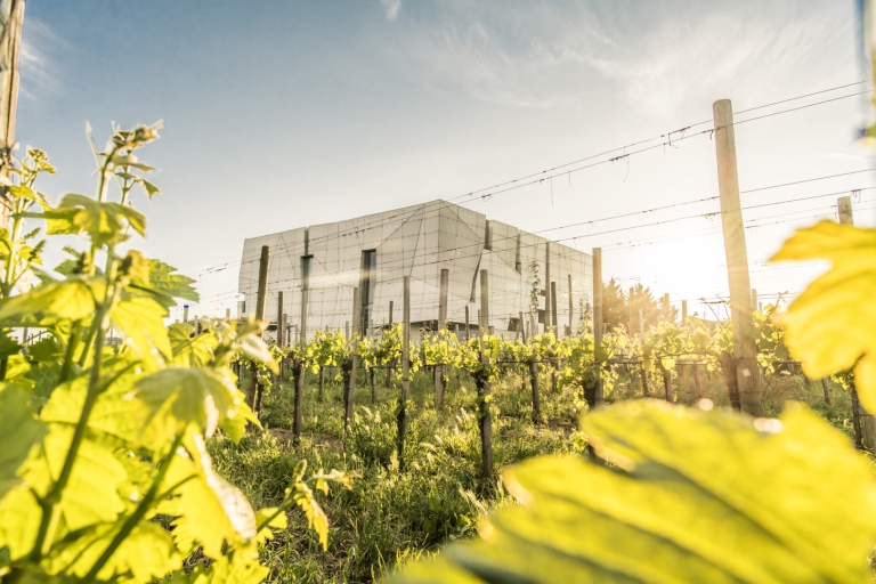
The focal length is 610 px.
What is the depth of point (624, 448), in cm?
46.0
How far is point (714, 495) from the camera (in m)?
0.454
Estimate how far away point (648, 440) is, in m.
0.459
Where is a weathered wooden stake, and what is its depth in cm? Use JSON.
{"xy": [736, 261], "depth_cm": 340.8}
